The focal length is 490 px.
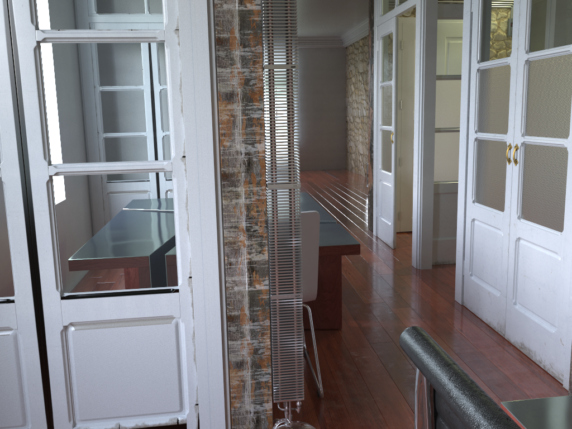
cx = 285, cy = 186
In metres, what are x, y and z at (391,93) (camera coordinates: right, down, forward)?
(1.01, -0.89, 4.71)

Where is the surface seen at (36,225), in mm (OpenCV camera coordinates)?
(-834, 129, 1654)

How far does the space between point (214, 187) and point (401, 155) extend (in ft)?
12.9

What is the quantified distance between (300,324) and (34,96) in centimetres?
118

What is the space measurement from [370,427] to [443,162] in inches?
102

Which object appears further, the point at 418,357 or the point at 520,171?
the point at 520,171

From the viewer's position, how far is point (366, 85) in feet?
31.9

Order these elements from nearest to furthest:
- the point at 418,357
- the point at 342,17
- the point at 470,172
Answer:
the point at 418,357 → the point at 470,172 → the point at 342,17

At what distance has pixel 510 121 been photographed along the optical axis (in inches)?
108

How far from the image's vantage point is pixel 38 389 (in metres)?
1.74

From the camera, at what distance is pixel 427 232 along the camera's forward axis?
4145 millimetres

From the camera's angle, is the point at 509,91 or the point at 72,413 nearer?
the point at 72,413

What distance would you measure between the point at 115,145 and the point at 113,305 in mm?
558

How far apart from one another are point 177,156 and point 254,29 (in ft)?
1.63

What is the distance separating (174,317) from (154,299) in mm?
104

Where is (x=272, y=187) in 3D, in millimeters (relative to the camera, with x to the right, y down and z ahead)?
(-47, 4, 1686)

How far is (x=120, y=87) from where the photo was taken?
1639mm

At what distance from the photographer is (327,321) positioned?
3058 mm

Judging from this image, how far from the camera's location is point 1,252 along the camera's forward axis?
1.67 meters

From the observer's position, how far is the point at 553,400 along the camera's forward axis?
1.02 meters

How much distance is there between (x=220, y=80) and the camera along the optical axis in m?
1.64

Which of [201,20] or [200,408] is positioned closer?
[201,20]

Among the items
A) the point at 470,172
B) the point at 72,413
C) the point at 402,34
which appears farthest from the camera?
the point at 402,34
